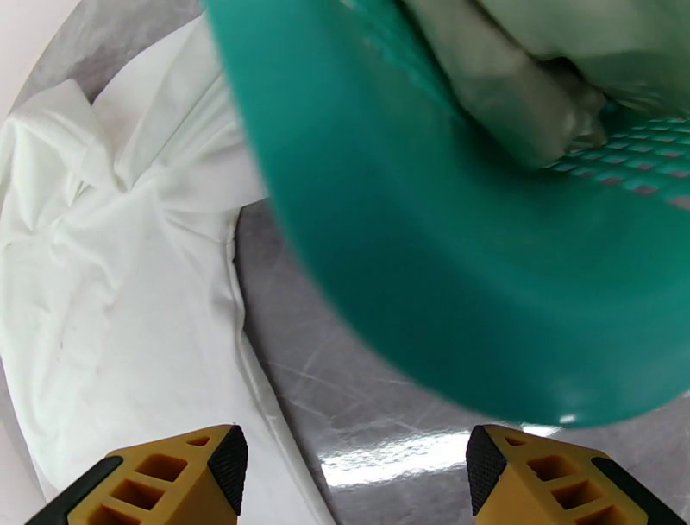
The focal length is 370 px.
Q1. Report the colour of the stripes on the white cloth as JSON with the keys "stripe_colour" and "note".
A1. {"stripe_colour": null, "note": "The white cloth is plain and has no stripes."}

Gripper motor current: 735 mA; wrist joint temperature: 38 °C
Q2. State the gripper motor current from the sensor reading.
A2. The gripper motor current is 735 mA.

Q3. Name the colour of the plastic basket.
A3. Teal green

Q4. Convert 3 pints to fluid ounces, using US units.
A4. 48 US fluid ounces

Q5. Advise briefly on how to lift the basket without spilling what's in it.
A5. Grip the rim firmly and keep it level

Q6. For the next grasp on the shirt at (x=112, y=260), shift left or shift right? Return JSON.
A6. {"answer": "left"}

Q7. What distance along the pointing axis separates the jaws from the shirt at (x=112, y=260)? (Unit: mm) Return JSON.
A7. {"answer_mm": 104}

